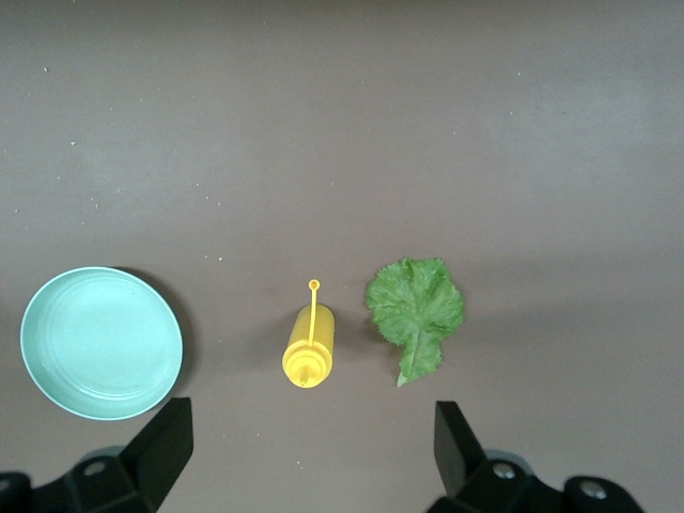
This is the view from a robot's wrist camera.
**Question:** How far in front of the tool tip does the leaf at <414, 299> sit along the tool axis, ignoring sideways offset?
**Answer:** The leaf at <414, 299>: 355 mm.

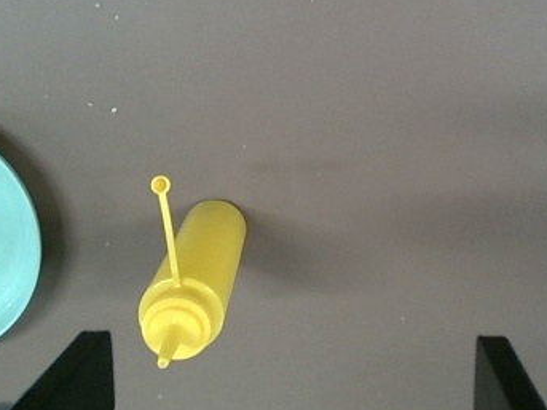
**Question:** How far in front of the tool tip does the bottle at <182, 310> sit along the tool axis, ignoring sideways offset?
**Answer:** The bottle at <182, 310>: 164 mm.

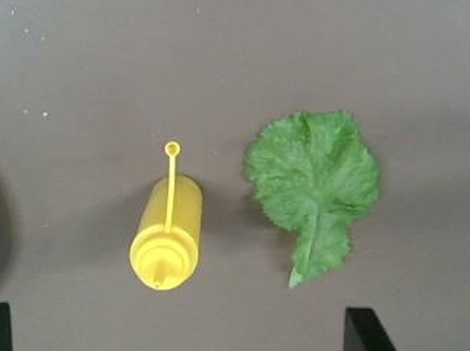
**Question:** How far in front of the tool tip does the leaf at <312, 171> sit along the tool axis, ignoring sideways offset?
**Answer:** The leaf at <312, 171>: 354 mm.

